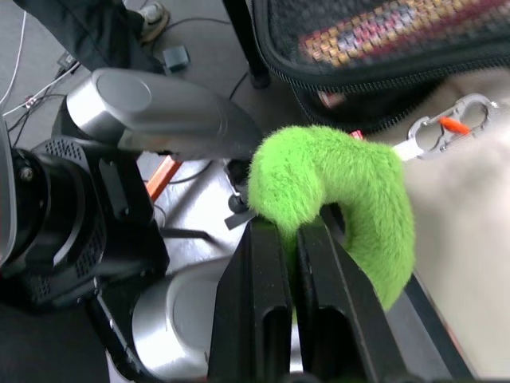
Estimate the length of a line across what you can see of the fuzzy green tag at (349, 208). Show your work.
True size ≈ 5.9 cm
Edges: (253, 157), (414, 242)
Apparent size = √((414 - 253)² + (242 - 157)²) = 182 px
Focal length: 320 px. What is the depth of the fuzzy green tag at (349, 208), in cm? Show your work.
Depth = focal length · true size / apparent size = 320 · 5.9 / 182 = 10.4 cm
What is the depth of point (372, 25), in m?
0.18
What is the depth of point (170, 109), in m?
0.34
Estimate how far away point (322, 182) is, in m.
0.10
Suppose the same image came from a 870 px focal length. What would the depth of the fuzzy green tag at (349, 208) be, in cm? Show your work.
Depth = focal length · true size / apparent size = 870 · 5.9 / 182 = 28.2 cm
